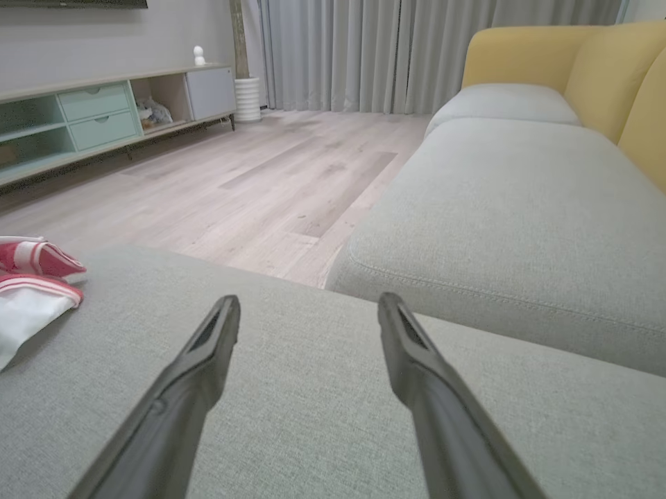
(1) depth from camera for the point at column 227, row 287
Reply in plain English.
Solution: Relative to the camera, the point at column 227, row 287 sits at a depth of 39.3 centimeters.
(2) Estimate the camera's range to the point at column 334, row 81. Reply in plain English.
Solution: The scene depth at the point at column 334, row 81 is 345.5 centimeters.
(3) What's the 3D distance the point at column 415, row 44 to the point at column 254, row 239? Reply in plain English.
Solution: Measured in 3D, the distance from the point at column 415, row 44 to the point at column 254, row 239 is 269.5 centimeters.
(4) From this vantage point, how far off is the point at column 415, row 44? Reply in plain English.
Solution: The z-distance from the camera to the point at column 415, row 44 is 309.7 centimeters.
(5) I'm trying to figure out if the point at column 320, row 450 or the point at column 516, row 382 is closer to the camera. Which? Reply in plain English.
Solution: In the comparison between the point at column 320, row 450 and the point at column 516, row 382, the closer to the camera is the point at column 320, row 450.
